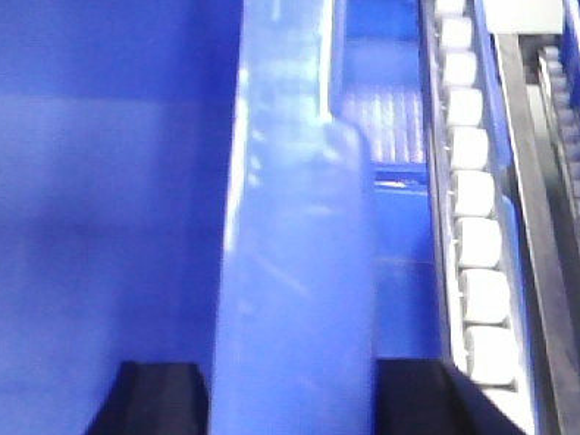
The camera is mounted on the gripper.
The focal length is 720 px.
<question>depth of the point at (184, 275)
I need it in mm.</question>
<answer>293 millimetres</answer>
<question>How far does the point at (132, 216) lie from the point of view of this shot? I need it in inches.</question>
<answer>11.7 inches</answer>
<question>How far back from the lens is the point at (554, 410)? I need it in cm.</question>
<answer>93.3 centimetres</answer>
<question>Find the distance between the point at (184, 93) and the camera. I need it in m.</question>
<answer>0.318 metres</answer>
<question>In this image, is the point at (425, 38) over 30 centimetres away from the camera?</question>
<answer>yes</answer>
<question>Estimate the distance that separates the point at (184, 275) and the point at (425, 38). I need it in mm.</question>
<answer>338 millimetres</answer>
